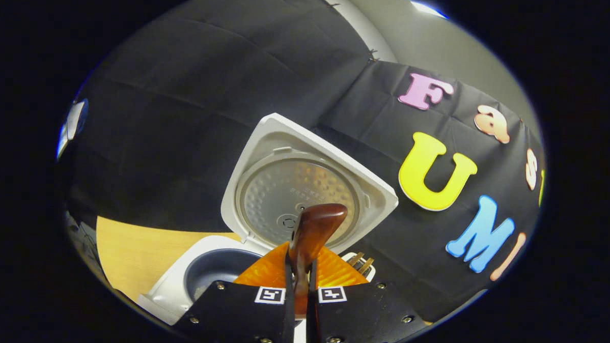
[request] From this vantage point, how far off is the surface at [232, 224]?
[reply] About 24.7 cm.
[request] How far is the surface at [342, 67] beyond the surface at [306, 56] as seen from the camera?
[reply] About 19.8 cm.
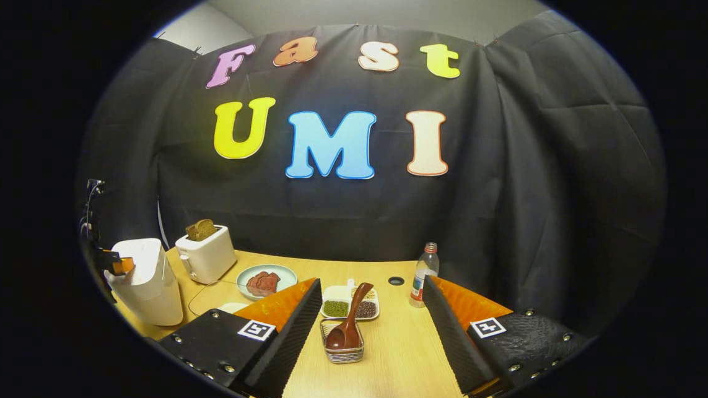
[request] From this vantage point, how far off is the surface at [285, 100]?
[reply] About 73.0 cm.
